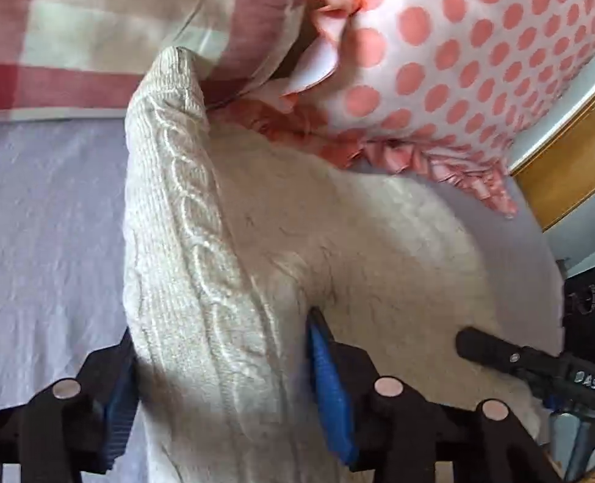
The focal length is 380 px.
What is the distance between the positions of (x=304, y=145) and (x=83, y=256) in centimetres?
17.4

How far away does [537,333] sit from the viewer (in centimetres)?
38.7

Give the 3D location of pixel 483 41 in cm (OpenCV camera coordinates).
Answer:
(15.3, -15.1, 23.6)

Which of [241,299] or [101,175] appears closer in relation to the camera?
[241,299]

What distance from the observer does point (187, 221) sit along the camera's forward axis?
0.374ft

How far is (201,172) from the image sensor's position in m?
0.125

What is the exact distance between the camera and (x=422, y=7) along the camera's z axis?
0.202 m

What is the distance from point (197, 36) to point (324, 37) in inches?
3.16

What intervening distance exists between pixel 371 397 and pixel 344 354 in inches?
0.78

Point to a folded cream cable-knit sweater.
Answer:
(230, 289)

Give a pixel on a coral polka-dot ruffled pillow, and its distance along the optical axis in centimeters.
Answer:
(474, 9), 21.1 centimeters

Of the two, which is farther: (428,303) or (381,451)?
(428,303)

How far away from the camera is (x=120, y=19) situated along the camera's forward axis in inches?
4.75

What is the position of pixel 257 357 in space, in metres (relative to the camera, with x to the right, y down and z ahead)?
(-0.010, 0.032, 0.099)

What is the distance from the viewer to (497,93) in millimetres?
299

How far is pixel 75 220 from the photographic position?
0.145 metres

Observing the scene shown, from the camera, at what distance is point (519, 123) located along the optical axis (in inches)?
14.54

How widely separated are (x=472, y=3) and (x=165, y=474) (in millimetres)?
310

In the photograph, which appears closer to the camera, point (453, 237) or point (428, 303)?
point (428, 303)
